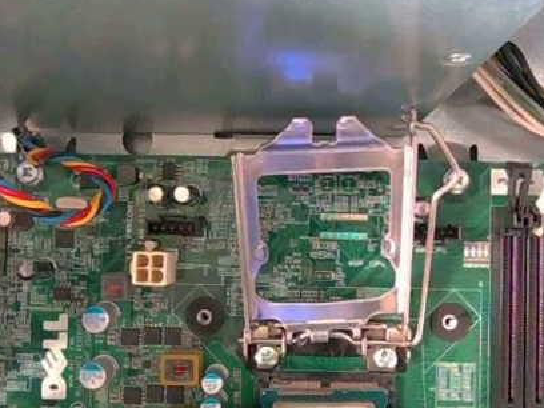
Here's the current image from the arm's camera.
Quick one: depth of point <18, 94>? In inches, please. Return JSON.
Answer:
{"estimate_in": 5.2}
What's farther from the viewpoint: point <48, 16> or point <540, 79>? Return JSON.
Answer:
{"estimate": "point <540, 79>"}
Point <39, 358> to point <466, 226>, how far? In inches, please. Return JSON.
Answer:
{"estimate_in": 5.5}
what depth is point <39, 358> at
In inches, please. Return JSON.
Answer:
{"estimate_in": 6.5}
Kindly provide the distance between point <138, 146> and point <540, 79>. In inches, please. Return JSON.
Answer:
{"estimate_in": 5.3}
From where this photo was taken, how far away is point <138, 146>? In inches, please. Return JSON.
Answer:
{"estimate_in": 7.0}
